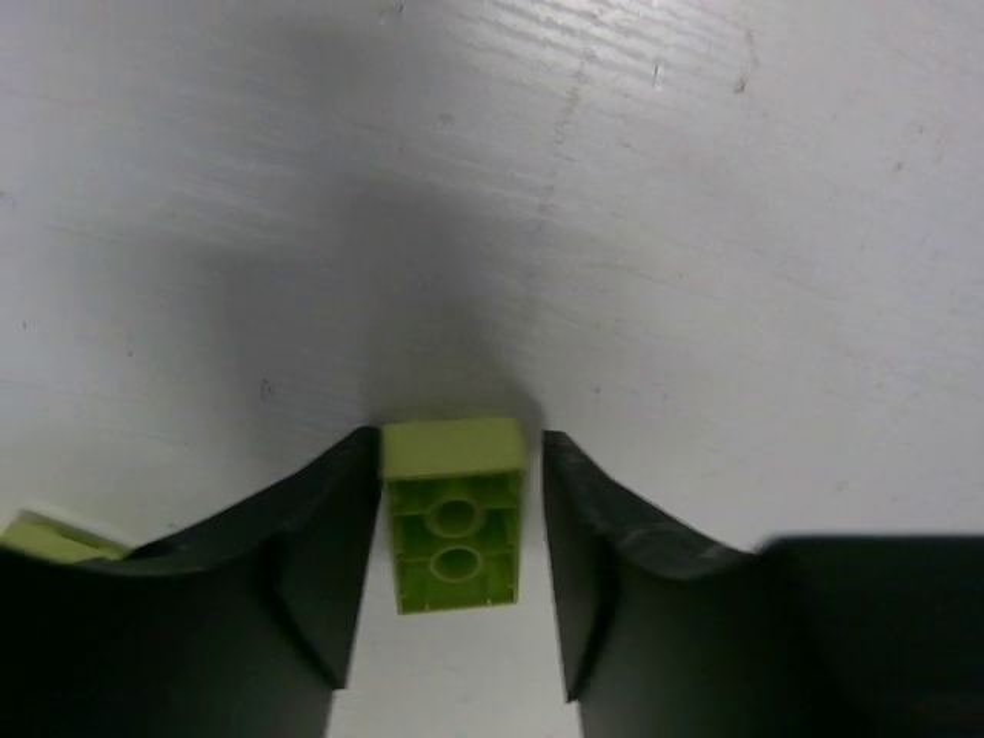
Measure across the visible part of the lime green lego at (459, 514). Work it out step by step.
True size ~ 3.1 cm
Edges: (389, 519), (519, 511)
Size in the image = sqrt((519 - 389)**2 + (519 - 511)**2) = 130 px
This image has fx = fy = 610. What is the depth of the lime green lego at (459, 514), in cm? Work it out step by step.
Distance from the camera = focal length * true size / size in the image = 610 * 3.1 / 130 = 14.5 cm
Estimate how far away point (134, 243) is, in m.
0.120
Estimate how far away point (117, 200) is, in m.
0.115
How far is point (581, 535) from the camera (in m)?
0.086
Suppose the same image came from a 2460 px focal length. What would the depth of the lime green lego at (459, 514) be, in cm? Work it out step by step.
Distance from the camera = focal length * true size / size in the image = 2460 * 3.1 / 130 = 58.7 cm
